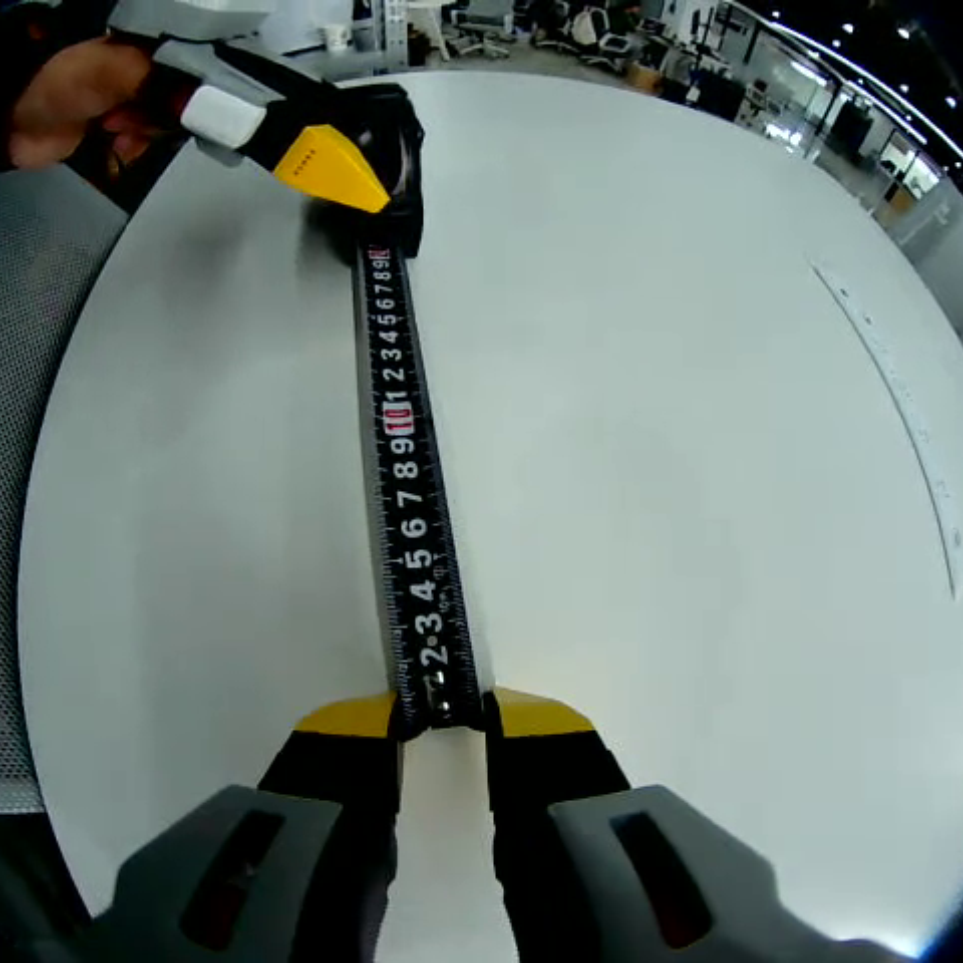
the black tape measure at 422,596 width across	2.2 centimetres.
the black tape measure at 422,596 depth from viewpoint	12.2 centimetres.
